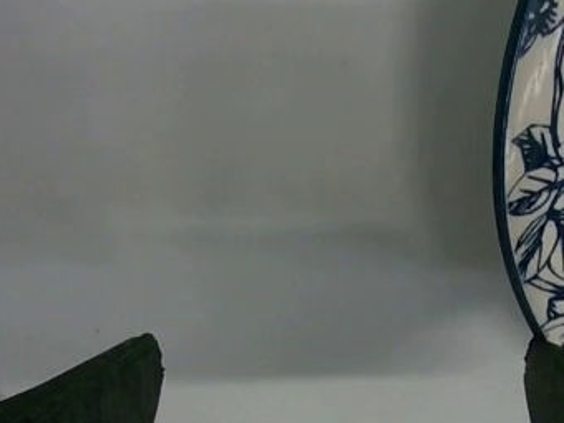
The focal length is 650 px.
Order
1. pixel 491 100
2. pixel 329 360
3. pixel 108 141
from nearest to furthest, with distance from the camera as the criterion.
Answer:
pixel 491 100, pixel 108 141, pixel 329 360

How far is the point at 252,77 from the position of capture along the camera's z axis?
0.473ft

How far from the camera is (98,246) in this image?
17.5 centimetres

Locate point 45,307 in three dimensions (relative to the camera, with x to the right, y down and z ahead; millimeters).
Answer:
(-65, 27, 189)

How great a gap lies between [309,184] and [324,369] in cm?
6.0

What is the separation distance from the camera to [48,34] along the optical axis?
0.15 m

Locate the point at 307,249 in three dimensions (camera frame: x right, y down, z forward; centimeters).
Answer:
(0.7, 1.0, 16.5)

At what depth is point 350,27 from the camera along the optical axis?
0.443 ft

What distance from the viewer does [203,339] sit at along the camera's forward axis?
0.19 meters

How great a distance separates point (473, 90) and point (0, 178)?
4.48 inches

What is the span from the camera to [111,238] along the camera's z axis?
17.3 cm

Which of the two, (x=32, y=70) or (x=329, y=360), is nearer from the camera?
(x=32, y=70)

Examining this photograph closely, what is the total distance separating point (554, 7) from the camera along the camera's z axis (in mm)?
109

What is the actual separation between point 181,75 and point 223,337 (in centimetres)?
7.5

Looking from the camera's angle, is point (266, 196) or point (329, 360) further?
point (329, 360)

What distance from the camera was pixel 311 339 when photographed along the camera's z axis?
181 mm

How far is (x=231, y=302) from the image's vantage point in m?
0.18

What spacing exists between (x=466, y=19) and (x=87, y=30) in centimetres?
7.8

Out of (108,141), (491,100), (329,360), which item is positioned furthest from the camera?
(329,360)

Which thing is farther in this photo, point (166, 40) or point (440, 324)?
point (440, 324)

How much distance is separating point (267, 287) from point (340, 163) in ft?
0.14

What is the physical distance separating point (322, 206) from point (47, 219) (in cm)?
7.0

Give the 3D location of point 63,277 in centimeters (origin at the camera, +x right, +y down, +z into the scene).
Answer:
(-5.8, 1.8, 18.2)
